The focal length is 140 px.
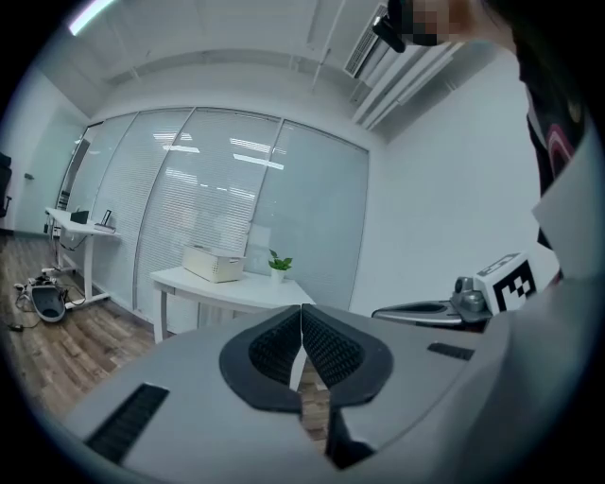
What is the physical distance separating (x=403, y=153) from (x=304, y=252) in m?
1.62

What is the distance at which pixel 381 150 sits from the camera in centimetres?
158.5

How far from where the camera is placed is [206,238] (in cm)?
109.1

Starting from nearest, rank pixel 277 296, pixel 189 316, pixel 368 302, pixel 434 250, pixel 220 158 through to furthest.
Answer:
1. pixel 277 296
2. pixel 434 250
3. pixel 189 316
4. pixel 220 158
5. pixel 368 302

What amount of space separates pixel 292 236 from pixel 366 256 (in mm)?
786

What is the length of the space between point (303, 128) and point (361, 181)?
89.4 centimetres

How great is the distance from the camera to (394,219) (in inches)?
51.46

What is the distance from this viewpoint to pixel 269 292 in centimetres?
73.5

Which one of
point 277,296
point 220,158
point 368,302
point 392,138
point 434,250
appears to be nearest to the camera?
point 277,296

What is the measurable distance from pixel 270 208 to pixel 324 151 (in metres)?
0.87

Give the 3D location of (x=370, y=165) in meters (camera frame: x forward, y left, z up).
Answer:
(1.510, -0.822, 0.884)

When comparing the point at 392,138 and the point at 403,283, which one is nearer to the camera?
the point at 403,283

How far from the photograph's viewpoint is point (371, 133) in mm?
1578

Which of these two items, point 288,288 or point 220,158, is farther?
point 220,158

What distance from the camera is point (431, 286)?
79.9 cm

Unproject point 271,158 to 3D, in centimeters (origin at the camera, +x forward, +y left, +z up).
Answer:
(126.1, 29.1, 78.7)

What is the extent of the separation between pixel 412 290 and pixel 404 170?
4.083ft

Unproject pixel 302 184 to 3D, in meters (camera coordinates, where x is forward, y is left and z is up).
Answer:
(1.312, -0.012, 0.521)

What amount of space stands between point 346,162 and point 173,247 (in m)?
1.94

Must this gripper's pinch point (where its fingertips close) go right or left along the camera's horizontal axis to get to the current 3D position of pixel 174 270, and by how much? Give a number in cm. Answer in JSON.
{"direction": "left", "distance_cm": 68.8}

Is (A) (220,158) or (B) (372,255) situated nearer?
(A) (220,158)

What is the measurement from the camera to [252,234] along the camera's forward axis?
1.18 metres

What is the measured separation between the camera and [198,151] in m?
1.10

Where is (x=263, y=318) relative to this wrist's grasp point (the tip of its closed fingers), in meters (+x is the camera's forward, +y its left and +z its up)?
(-0.023, 0.034, 0.000)

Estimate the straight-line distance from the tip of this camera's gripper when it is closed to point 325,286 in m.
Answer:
1.27

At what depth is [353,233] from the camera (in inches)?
54.99

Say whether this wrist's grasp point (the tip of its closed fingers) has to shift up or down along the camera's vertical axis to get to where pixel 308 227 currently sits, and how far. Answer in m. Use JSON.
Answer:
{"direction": "up", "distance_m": 0.162}
